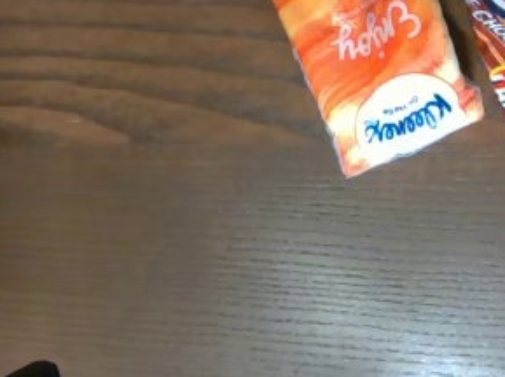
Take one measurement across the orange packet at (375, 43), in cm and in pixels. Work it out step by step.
True span ≈ 4.8 cm
Edge pixels: (305, 72), (441, 16)
Span in pixels = sqrt((441 - 305)^2 + (72 - 16)^2) = 147 px
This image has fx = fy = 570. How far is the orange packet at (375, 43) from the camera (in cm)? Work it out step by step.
Depth = focal length * true span / span in pixels = 570 * 4.8 / 147 = 18.6 cm
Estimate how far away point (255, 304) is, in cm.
23.9
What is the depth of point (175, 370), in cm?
25.1
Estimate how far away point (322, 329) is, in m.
0.237
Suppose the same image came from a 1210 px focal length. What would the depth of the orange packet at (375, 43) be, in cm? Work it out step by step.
Depth = focal length * true span / span in pixels = 1210 * 4.8 / 147 = 39.5 cm
